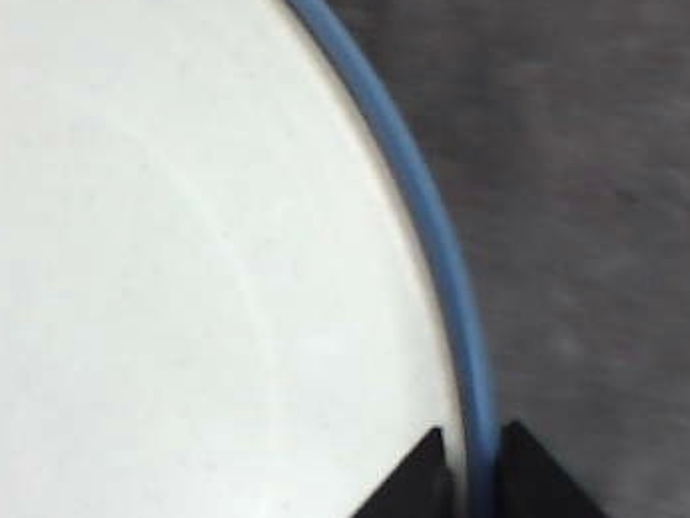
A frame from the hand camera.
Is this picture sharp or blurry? Rather blurry
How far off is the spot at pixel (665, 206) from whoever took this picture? 23.4cm
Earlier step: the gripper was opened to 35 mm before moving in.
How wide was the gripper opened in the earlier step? The gripper was opened to 35 mm.
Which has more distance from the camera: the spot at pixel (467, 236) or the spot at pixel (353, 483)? the spot at pixel (467, 236)
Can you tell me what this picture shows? A close view of part of a white dish with a blue rim on a dark grey surface, with the dark tips of a gripper at the bottom edge.
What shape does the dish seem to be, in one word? Round
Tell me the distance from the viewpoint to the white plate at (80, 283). 17.1cm
